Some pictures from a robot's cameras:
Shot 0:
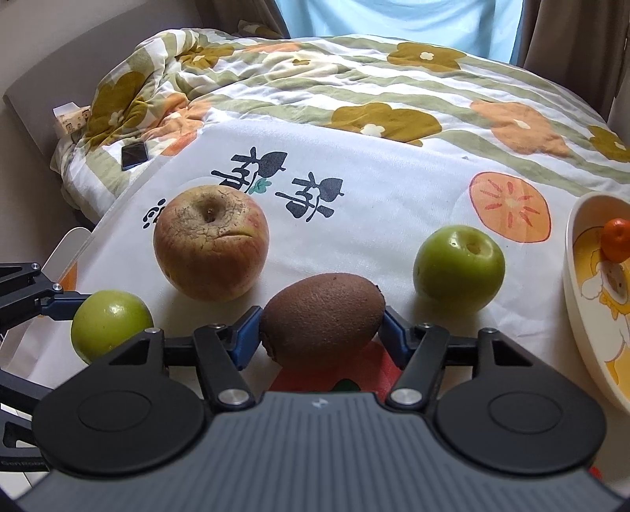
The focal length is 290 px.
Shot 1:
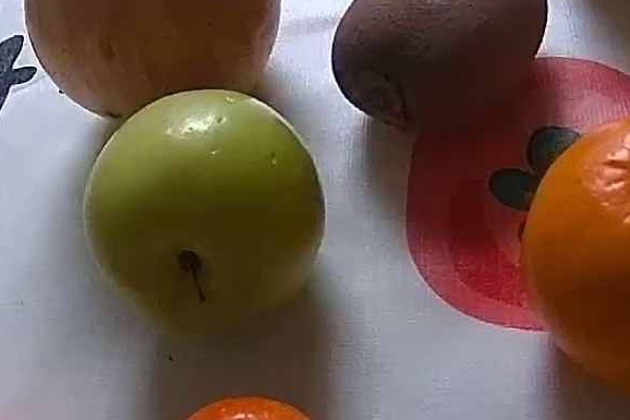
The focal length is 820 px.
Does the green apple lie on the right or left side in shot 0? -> right
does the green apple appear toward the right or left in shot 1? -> left
